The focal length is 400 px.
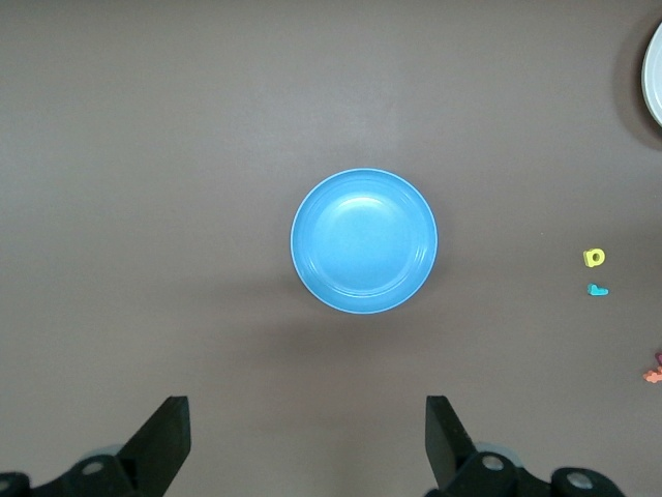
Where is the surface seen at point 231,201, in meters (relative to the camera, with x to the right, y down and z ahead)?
(-0.142, -0.071, 0.554)

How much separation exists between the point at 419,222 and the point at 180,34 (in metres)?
0.40

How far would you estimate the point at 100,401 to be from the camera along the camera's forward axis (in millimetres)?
596

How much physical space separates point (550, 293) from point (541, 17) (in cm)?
37.4

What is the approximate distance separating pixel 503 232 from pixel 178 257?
1.507 ft

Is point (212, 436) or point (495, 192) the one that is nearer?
point (495, 192)

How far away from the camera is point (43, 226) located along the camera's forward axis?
55.7 cm

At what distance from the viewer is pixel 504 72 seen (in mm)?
530

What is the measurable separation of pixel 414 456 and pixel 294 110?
0.54 m

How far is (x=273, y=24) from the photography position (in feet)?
1.71

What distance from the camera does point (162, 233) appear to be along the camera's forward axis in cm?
56.0

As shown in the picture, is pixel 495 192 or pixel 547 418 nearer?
pixel 495 192

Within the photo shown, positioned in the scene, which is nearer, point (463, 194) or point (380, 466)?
point (463, 194)

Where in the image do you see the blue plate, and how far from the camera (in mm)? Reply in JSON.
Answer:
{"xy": [364, 241], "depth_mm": 559}

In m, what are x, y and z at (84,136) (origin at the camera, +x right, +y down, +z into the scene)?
(-0.339, -0.159, 0.539)

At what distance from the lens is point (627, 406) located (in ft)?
1.97

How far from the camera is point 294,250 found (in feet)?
1.77

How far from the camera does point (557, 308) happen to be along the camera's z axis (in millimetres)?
579
